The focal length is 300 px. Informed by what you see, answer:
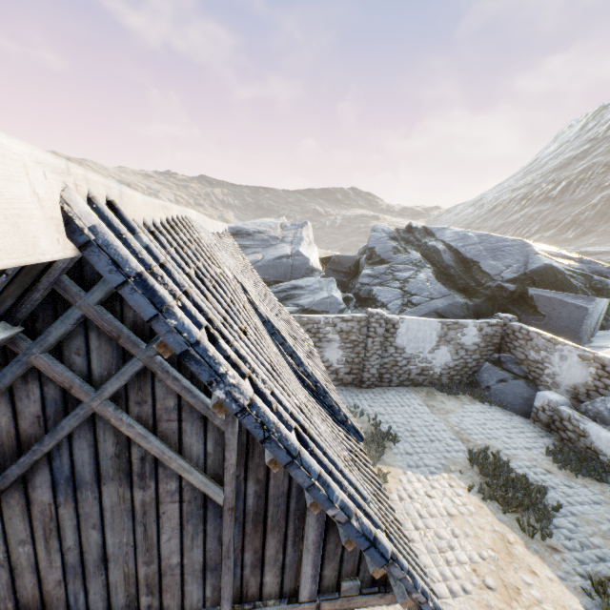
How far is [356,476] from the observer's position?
2898 mm

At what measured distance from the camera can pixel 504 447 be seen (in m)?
9.48

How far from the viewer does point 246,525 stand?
2186 millimetres

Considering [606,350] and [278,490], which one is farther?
[606,350]

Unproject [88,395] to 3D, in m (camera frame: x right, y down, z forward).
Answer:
(-1.25, 0.52, 1.76)

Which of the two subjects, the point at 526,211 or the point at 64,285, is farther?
the point at 526,211

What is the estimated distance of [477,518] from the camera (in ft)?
22.7

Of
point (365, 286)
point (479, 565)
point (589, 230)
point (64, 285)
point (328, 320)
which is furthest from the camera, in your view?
point (589, 230)

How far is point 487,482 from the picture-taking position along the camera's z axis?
778cm

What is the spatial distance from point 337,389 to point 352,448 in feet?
27.8

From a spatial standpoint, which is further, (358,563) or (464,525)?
(464,525)

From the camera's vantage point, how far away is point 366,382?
41.1 feet

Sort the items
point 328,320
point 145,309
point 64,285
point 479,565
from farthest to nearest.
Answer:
point 328,320 > point 479,565 > point 64,285 > point 145,309

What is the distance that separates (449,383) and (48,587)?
1390cm

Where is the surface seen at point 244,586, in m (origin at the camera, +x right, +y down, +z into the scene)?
(-0.46, 2.13, 2.31)

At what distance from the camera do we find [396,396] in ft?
39.6

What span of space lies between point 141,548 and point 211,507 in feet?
1.80

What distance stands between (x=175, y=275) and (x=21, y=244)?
29.9 inches

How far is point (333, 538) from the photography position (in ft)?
7.67

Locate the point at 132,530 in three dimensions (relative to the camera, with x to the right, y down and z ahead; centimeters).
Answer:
(-116, 152, 205)

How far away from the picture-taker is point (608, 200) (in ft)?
204

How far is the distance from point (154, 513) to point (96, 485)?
417mm

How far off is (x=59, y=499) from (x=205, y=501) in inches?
35.0
